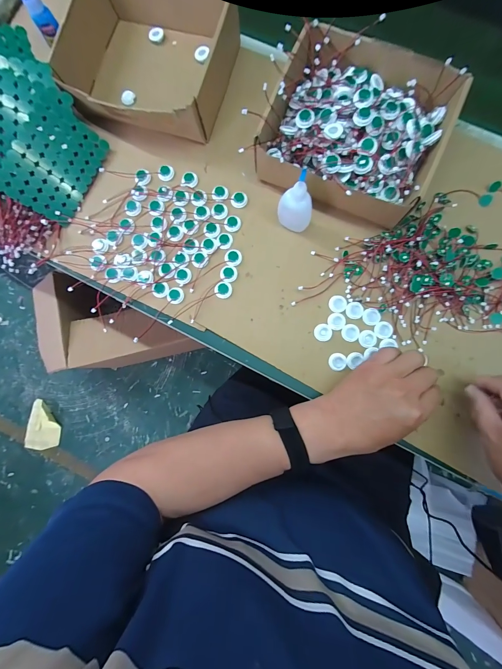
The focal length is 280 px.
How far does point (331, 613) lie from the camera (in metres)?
0.224

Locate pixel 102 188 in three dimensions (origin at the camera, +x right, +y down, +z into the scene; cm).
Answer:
(-21.7, -21.4, 41.5)

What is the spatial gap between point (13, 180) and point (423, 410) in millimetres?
570

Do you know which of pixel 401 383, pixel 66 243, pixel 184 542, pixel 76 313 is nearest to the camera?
pixel 184 542

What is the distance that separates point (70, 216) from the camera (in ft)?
1.344

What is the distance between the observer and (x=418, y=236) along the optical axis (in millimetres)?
368

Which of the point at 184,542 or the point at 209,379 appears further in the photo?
the point at 209,379

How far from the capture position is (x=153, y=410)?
43.58 inches

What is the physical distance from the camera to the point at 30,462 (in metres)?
1.095

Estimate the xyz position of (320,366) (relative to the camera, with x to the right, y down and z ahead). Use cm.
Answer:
(9.2, 4.2, 37.6)

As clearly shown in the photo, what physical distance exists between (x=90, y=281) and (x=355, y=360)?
37.8 centimetres

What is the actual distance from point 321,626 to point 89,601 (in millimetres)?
170

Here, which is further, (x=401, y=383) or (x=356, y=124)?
(x=356, y=124)

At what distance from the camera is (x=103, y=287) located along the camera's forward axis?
39.8 centimetres

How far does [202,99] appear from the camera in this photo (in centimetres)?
36.3

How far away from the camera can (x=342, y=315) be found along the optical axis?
1.239 feet

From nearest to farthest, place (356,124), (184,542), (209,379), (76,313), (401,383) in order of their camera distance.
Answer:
1. (184,542)
2. (401,383)
3. (356,124)
4. (76,313)
5. (209,379)

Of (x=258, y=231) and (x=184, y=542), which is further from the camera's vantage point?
(x=258, y=231)

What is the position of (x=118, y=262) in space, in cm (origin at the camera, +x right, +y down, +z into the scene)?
(-18.7, -10.1, 39.9)

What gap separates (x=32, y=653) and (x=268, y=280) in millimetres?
373

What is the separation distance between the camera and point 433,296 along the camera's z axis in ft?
1.216

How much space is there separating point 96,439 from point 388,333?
1144 millimetres

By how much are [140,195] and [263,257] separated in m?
0.200
